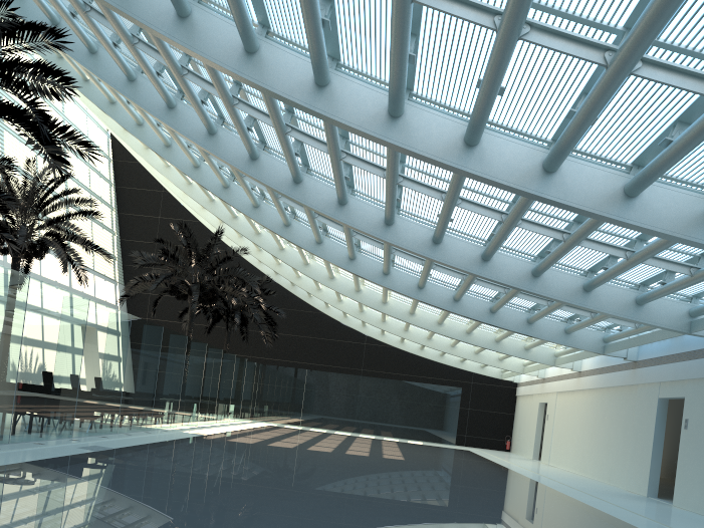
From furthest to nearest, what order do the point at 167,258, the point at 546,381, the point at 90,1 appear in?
the point at 546,381
the point at 167,258
the point at 90,1

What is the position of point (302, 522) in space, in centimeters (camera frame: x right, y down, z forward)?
(-51, 271, 894)

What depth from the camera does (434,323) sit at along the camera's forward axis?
1124 inches

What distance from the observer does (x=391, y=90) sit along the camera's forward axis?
9.96 metres

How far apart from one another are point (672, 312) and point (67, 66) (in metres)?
16.6

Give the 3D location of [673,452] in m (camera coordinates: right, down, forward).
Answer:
(11.43, 6.72, 31.34)

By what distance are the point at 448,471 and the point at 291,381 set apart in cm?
1953

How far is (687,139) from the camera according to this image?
849 cm

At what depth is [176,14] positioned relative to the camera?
11.0 meters

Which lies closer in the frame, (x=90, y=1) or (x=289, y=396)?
(x=90, y=1)

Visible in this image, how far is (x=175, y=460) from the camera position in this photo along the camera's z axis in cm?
1445

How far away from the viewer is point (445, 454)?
30339 millimetres

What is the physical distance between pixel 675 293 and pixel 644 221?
6583 millimetres

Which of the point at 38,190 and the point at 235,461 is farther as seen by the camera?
the point at 38,190

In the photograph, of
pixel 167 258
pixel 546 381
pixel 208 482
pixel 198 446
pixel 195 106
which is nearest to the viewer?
pixel 208 482

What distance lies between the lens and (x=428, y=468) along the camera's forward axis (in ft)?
69.0

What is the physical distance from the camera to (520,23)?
7.44m

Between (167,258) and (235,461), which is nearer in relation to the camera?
(235,461)

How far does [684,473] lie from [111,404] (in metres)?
11.9

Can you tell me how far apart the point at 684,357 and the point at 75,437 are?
12.6 metres

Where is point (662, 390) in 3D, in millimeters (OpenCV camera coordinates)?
(6948, 2876, 19925)

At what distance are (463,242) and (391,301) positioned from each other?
12.2 m

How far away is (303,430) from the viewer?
121 feet
